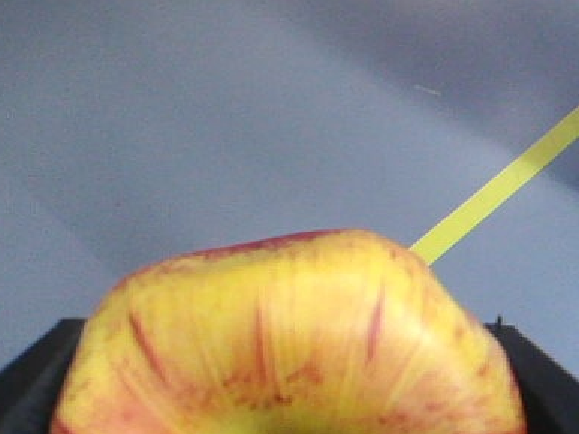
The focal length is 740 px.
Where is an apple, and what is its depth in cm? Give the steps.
Position in the image: (283, 404)
Edges: (59, 401), (519, 401)
Size in the image = 519 − 59 = 460 px
True size ≈ 5.8 cm
Distance from the camera = focal length × true size / size in the image = 740 × 5.8 / 460 = 9.3 cm
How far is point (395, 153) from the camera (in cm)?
160.1
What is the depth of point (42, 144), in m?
1.723
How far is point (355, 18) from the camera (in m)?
1.959
